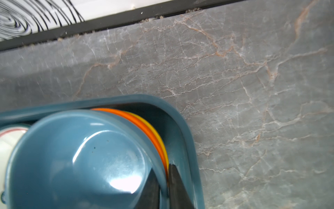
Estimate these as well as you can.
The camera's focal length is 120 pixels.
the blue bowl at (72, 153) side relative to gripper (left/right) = Left
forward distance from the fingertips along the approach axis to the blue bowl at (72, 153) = 1.5 centimetres
